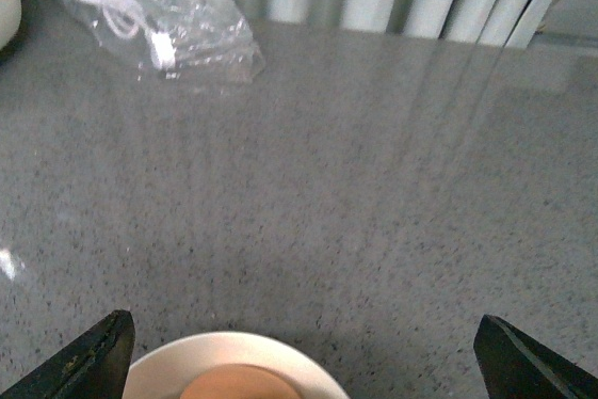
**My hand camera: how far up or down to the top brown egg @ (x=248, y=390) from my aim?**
down: 2.9 inches

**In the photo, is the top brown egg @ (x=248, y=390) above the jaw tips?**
no

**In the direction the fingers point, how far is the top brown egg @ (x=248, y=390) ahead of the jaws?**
approximately 1.7 inches

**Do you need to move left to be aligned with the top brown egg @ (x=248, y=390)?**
yes

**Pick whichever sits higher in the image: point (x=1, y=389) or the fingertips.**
the fingertips

